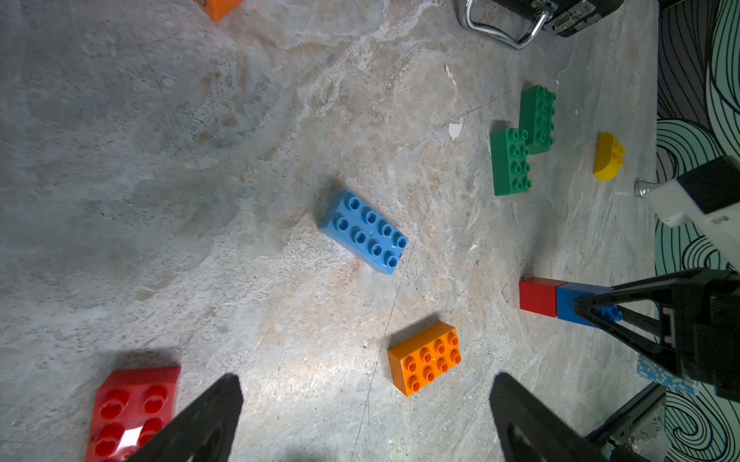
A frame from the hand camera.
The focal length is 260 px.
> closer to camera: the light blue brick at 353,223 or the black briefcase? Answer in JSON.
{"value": "light blue brick"}
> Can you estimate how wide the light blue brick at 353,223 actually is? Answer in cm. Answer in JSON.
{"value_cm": 3.3}
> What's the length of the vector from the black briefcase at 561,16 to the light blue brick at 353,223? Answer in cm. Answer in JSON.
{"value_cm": 34.1}
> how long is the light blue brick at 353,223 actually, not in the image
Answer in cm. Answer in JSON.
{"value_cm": 6.5}
